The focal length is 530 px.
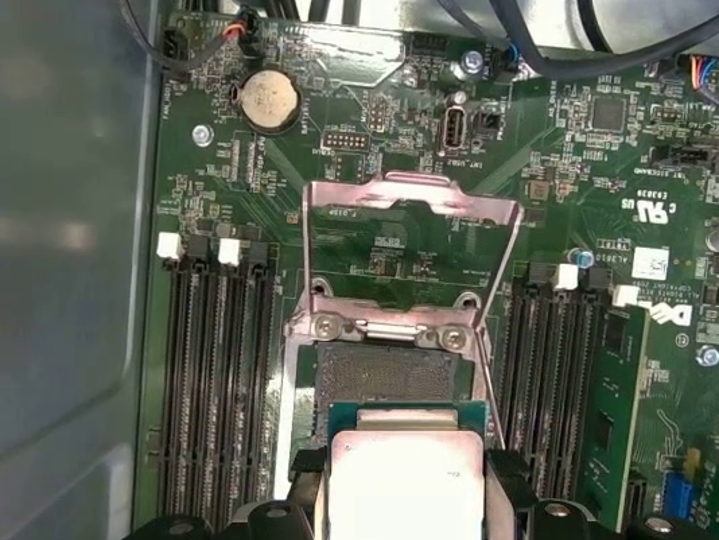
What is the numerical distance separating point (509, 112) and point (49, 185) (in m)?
0.151

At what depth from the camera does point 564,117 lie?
0.194 metres

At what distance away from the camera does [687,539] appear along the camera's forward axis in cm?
9.5

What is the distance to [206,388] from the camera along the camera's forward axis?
7.94 inches

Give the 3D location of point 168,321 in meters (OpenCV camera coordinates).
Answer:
(-0.071, 0.019, 0.201)

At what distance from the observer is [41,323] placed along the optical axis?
143 millimetres

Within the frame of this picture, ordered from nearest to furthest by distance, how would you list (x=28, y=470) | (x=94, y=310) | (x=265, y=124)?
(x=28, y=470)
(x=94, y=310)
(x=265, y=124)

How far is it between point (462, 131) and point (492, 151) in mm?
21

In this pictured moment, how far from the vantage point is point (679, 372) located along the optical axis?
0.200 metres

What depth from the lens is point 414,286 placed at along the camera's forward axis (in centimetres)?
20.0

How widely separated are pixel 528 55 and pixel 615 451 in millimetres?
134

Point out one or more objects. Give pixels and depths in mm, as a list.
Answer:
- green memory stick (611, 408): 180 mm
- cpu (404, 508): 143 mm
- open black socket (391, 372): 197 mm

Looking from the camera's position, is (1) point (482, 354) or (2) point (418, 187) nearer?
(2) point (418, 187)

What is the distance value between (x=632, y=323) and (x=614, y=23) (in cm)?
12.0

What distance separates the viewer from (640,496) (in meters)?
0.197

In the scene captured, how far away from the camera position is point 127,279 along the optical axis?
19.1 centimetres

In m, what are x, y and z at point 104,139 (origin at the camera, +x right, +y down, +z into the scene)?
(-0.079, -0.040, 0.166)

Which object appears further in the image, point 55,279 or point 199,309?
point 199,309
